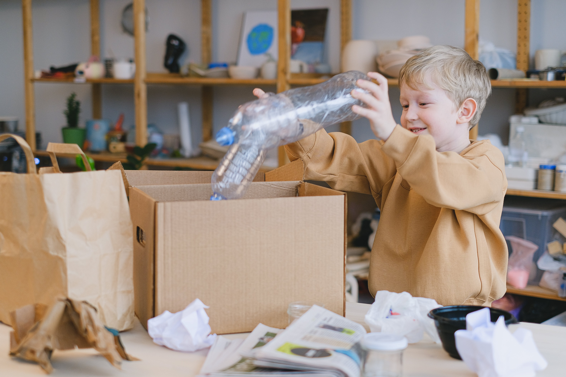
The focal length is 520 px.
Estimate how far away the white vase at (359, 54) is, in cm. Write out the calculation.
Edge pixels: (342, 55), (376, 55)
Physical span ≈ 16.0 cm
Apparent span = 376 - 342 = 34 px
Depth = focal length * physical span / apparent span = 520 * 16.0 / 34 = 244.7 cm
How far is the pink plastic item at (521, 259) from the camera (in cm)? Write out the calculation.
Edge pixels: (520, 237), (522, 288)
Physical span ≈ 20.9 cm
Apparent span = sqrt((522 - 520)^2 + (288 - 237)^2) = 51 px
Depth = focal length * physical span / apparent span = 520 * 20.9 / 51 = 213.1 cm
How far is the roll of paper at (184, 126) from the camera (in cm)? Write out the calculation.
Edge pixels: (183, 101), (187, 157)
Physical span ≈ 33.3 cm
Apparent span = sqrt((187 - 183)^2 + (157 - 101)^2) = 56 px
Depth = focal length * physical span / apparent span = 520 * 33.3 / 56 = 309.2 cm
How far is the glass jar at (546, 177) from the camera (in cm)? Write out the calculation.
Edge pixels: (547, 164), (545, 190)
Physical span ≈ 10.3 cm
Apparent span = sqrt((547 - 545)^2 + (190 - 164)^2) = 26 px
Depth = focal length * physical span / apparent span = 520 * 10.3 / 26 = 206.0 cm
